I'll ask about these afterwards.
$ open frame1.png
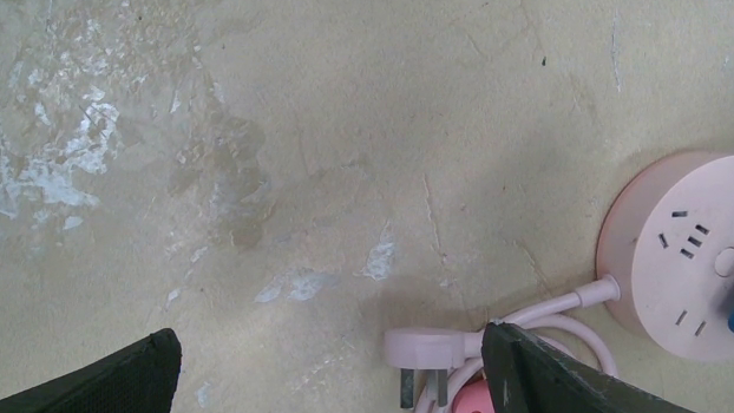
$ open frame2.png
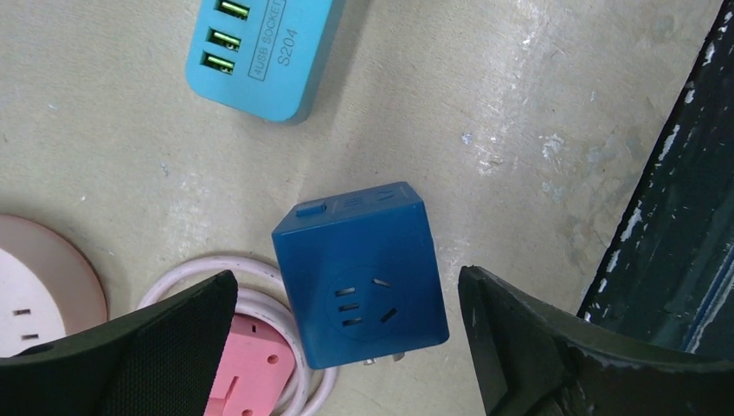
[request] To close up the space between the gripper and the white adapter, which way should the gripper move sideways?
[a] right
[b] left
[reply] b
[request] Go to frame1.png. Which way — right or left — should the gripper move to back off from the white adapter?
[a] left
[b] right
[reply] a
